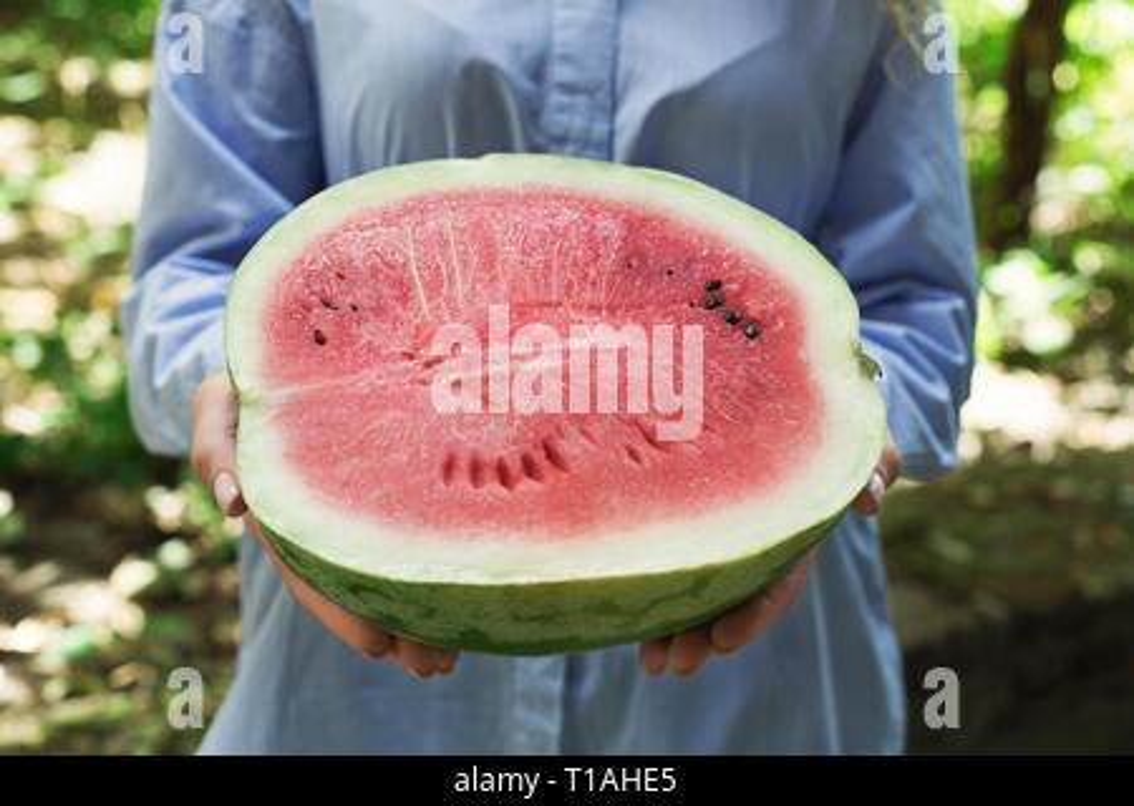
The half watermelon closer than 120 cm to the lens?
Yes.
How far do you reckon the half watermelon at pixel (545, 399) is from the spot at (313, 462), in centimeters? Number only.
10.8
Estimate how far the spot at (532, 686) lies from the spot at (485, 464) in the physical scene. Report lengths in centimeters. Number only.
22.3
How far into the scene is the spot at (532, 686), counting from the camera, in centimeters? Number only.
92.8
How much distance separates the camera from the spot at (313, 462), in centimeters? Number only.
74.6
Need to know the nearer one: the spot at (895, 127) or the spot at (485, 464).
spot at (485, 464)
